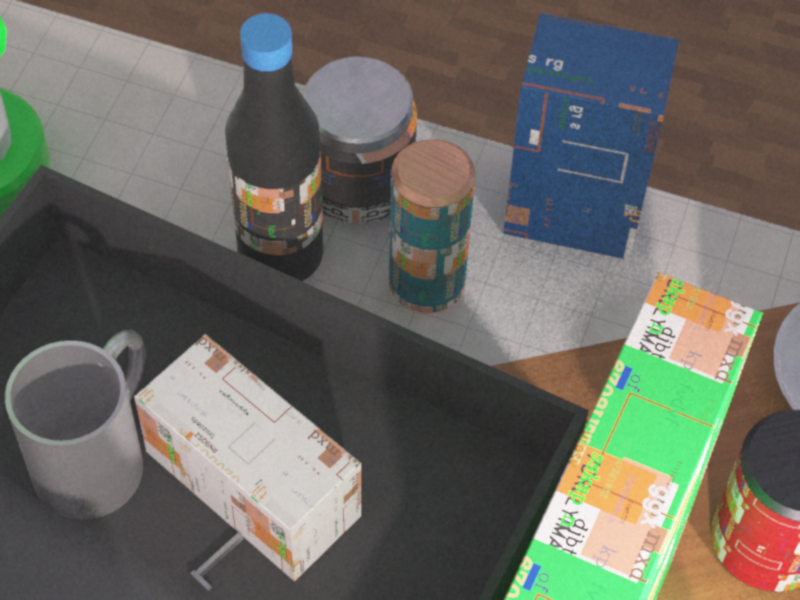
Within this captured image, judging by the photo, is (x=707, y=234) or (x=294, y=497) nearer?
(x=294, y=497)

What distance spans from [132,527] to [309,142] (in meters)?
0.268

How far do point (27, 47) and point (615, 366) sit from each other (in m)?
0.655

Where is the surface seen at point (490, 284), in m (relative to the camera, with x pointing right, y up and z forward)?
(0.063, 0.011, 1.231)

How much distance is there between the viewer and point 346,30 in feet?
7.471

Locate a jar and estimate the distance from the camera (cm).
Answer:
(360, 134), 117.7 cm

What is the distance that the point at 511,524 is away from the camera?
44.50 inches

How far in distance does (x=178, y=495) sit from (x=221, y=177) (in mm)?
254

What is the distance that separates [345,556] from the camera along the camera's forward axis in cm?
111.6

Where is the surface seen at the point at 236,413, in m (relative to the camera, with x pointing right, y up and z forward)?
(-0.100, -0.069, 1.084)

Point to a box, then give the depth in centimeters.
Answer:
[250, 456], 106.8 centimeters

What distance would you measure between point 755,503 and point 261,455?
0.294m

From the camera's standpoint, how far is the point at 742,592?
3.648 ft

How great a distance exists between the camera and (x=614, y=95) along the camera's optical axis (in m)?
1.112

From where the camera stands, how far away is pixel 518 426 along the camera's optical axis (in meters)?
1.140

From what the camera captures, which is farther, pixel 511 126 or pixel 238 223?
pixel 511 126

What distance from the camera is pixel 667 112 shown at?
7.270 feet

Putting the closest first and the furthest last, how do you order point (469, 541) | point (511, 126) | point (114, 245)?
point (469, 541), point (114, 245), point (511, 126)

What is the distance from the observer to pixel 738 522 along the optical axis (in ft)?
3.502
